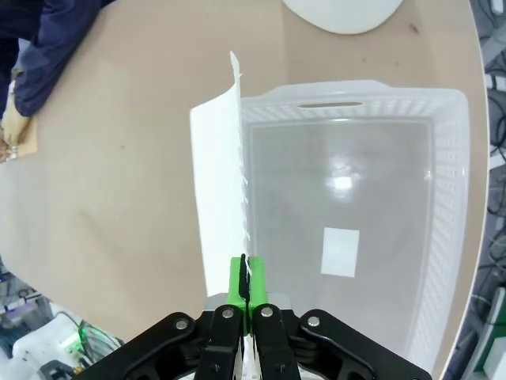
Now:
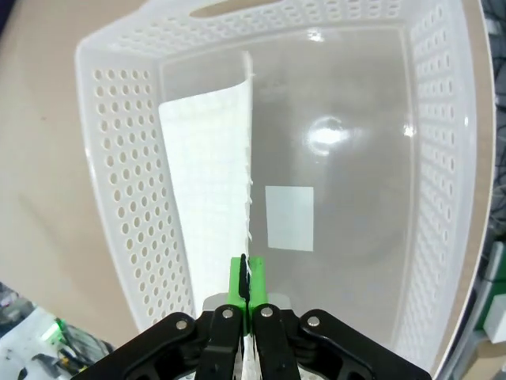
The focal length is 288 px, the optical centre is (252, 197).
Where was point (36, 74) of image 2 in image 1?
[119, 106]
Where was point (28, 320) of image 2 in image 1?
[48, 325]
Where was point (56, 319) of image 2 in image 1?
[78, 329]
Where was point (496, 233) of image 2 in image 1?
[500, 280]
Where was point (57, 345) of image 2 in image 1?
[74, 354]
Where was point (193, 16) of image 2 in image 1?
[298, 104]
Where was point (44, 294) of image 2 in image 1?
[86, 302]
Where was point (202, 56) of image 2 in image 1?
[286, 125]
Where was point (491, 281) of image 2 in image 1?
[492, 324]
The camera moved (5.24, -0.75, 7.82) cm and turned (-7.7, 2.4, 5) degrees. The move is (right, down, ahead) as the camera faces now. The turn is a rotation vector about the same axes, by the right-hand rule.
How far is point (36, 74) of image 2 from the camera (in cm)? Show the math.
Match in image 1: (119, 106)
Lens distortion: too large to triangulate
Depth: about 26.6 cm
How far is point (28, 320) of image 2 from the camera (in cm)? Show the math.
Match in image 1: (48, 325)
Lens distortion: too large to triangulate
Depth: about 66.6 cm
